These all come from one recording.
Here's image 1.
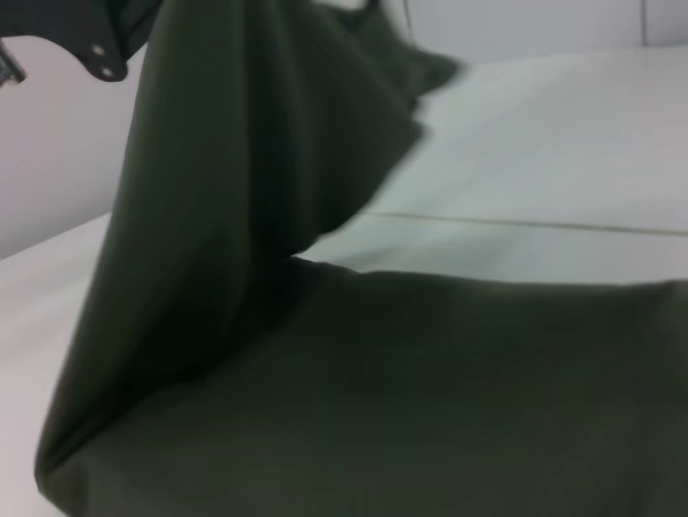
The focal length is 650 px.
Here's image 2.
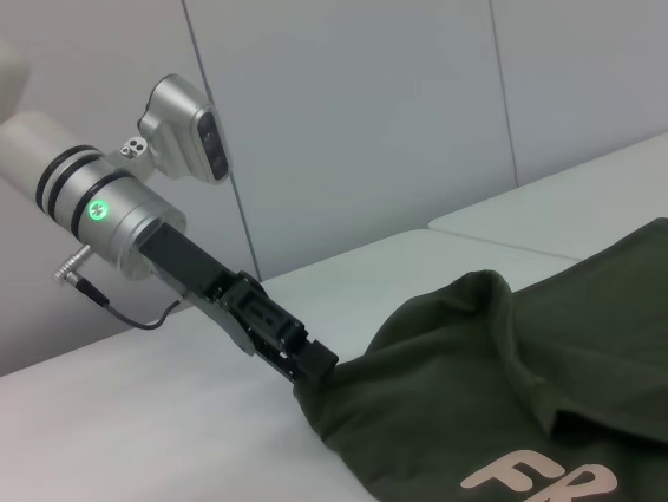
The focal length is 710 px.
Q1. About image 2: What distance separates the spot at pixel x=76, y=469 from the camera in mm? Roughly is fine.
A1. Depth: 509 millimetres.

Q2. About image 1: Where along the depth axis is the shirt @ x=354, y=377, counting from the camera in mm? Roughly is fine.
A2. The shirt @ x=354, y=377 sits about 340 millimetres away.

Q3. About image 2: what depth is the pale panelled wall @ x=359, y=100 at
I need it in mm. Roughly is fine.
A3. 883 millimetres, roughly.

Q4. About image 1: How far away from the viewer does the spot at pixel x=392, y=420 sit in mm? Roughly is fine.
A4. Its depth is about 301 millimetres.

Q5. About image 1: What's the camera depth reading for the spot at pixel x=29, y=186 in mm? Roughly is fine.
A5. Around 771 millimetres.

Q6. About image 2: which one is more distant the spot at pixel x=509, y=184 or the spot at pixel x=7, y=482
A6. The spot at pixel x=509, y=184.

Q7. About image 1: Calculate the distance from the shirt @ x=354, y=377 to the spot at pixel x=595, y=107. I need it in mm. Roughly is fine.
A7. 520 millimetres

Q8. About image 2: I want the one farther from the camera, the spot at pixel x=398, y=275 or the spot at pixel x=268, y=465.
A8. the spot at pixel x=398, y=275

